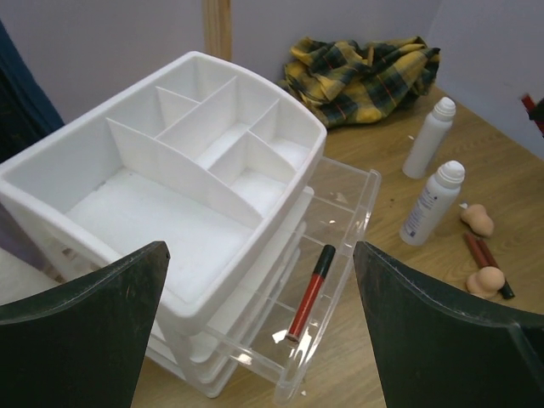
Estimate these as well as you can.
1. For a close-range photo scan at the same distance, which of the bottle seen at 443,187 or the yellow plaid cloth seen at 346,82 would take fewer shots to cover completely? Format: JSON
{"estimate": "the bottle"}
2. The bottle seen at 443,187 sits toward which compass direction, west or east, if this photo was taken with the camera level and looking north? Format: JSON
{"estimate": "east"}
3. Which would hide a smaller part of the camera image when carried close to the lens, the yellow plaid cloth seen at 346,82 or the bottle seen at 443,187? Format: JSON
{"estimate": "the bottle"}
